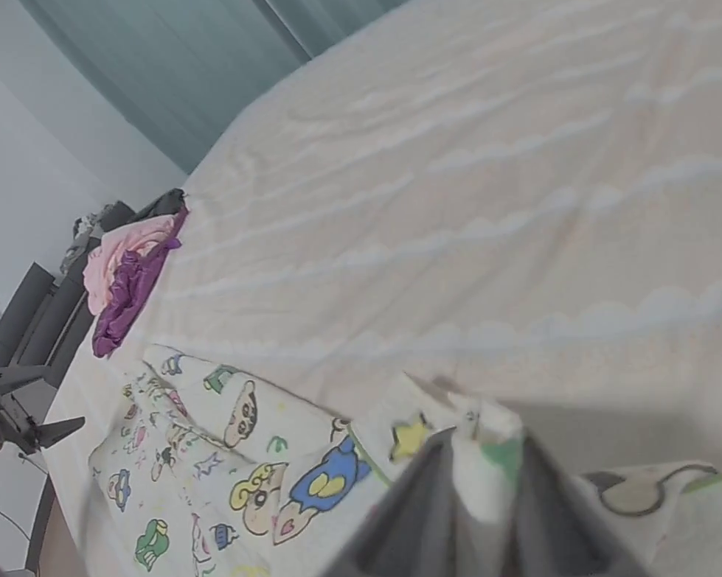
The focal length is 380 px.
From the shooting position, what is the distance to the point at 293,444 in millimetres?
233

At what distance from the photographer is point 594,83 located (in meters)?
0.22

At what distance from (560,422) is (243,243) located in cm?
45.3

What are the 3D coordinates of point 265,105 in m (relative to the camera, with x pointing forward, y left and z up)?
(1.229, 0.348, 0.601)

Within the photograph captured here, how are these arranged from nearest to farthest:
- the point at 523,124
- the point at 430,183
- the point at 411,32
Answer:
the point at 523,124 < the point at 430,183 < the point at 411,32

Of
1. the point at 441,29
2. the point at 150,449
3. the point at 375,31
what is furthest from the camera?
the point at 375,31

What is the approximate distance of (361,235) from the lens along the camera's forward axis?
32.1cm

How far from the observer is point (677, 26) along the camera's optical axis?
183 millimetres

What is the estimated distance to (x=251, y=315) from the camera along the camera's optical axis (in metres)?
0.38

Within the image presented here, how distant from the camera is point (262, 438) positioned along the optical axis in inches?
10.09

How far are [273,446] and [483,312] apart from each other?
15.8 centimetres

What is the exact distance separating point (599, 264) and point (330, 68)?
982mm

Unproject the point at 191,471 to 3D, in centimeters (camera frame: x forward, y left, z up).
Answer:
(28.5, 13.5, -14.0)

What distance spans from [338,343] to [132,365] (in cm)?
46.3

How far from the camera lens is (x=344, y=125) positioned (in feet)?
1.72

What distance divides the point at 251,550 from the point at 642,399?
0.20 m

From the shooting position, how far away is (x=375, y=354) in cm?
23.3

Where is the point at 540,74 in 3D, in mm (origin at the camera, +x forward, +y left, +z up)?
(274, -151, 189)

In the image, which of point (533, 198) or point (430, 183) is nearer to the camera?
point (533, 198)

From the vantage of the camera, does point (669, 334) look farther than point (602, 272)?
No

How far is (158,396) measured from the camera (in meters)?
0.42

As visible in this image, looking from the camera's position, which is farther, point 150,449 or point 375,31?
point 375,31

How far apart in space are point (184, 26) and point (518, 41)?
195.5 centimetres
